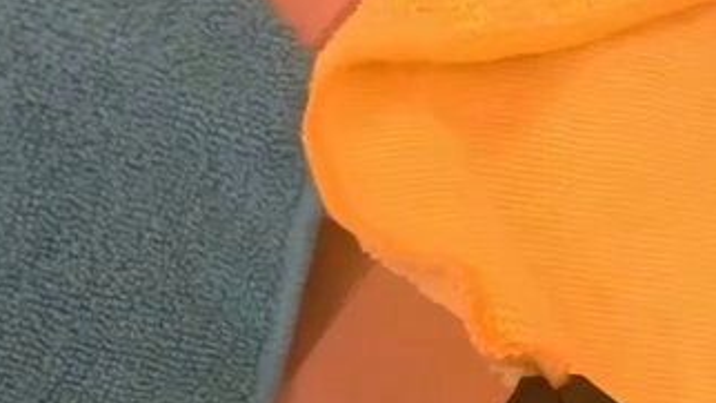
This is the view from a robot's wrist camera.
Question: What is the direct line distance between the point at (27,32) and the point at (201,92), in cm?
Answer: 4.1 cm

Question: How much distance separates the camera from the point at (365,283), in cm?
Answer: 18.3 cm

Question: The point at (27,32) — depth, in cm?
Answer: 18.7 cm

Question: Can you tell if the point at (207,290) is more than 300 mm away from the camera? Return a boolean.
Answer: false

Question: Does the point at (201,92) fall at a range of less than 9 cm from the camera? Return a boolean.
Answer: false

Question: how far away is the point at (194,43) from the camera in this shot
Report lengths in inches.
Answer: 7.4 in

